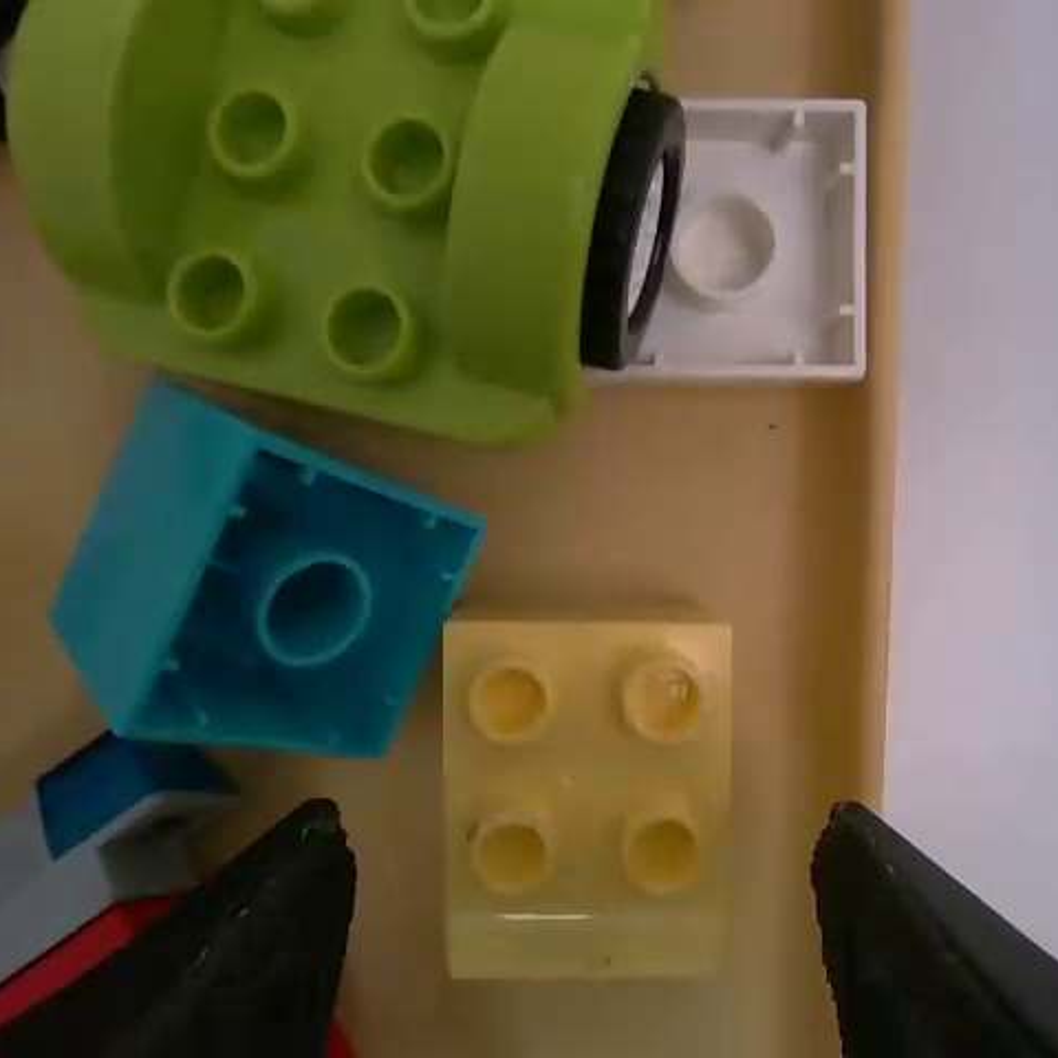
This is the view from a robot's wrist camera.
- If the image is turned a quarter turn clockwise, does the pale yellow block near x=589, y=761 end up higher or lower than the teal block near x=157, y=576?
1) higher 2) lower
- 2
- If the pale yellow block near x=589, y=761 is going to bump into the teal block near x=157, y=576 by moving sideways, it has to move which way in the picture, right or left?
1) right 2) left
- 2
